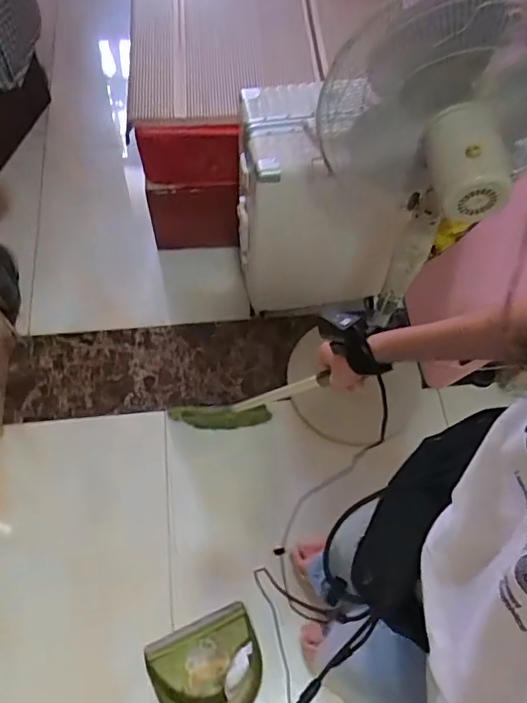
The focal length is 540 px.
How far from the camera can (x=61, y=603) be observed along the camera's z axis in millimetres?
1455

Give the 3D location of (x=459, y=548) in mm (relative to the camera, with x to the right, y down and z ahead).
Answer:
(154, 155, 428)

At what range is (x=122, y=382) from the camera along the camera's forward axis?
63.56 inches

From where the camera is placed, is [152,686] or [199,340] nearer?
[152,686]

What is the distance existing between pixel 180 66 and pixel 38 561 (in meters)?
1.703

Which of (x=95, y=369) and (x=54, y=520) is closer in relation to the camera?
(x=54, y=520)

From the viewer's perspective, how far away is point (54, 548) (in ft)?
4.922

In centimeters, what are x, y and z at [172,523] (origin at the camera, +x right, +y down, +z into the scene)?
(-25.9, 48.7, 154.0)

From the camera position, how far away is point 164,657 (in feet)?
4.206

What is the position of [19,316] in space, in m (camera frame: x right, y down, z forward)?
(-0.765, -0.109, 1.702)

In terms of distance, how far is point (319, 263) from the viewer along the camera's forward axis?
61.88 inches

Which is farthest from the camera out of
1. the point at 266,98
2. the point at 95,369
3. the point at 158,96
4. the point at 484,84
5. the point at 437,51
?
the point at 158,96

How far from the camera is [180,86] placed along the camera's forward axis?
6.647ft

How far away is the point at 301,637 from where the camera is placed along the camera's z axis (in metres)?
1.329

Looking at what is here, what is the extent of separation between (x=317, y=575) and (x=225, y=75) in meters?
1.817

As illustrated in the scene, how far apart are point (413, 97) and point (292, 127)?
1.045 feet

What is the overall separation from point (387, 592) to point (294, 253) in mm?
1143

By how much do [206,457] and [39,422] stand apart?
0.478 m

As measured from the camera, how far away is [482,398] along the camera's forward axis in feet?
4.350

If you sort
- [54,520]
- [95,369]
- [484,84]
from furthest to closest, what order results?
[95,369] > [54,520] > [484,84]

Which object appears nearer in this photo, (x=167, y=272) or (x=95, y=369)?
(x=95, y=369)

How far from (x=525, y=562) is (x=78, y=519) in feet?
4.647

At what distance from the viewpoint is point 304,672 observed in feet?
4.282
